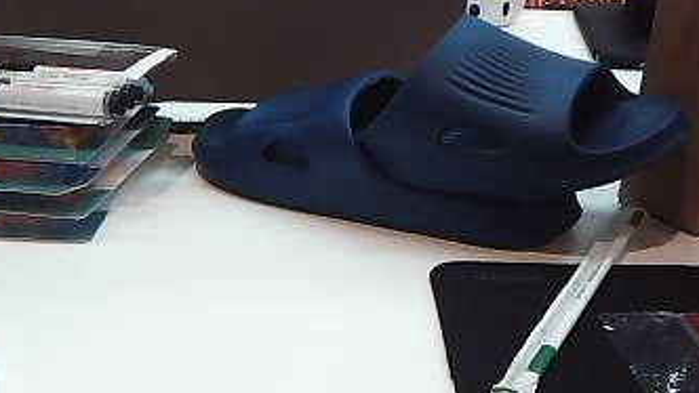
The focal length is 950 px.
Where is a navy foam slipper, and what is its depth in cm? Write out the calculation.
Pixel: (474, 150)
Edges: (421, 231), (463, 17)
Span in the image = sqrt((463 - 421)^2 + (231 - 17)^2) = 218 px
True span ≈ 13.0 cm
Distance = focal length * true span / span in the image = 950 * 13.0 / 218 = 56.7 cm
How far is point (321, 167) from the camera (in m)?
0.600
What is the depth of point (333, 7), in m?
0.723
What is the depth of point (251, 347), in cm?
46.5
